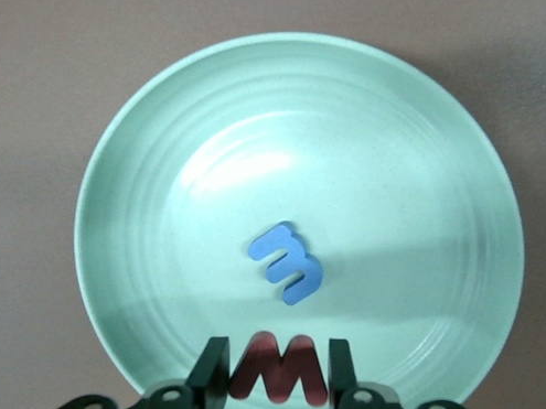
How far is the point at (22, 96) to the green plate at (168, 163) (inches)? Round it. My estimate is 3 inches.
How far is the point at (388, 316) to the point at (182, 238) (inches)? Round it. My estimate is 4 inches.
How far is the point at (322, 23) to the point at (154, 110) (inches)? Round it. My estimate is 3 inches.
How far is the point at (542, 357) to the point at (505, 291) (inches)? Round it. My estimate is 2 inches.
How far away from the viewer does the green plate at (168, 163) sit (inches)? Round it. About 8 inches from the camera.
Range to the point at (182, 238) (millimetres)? Depth: 216 millimetres.
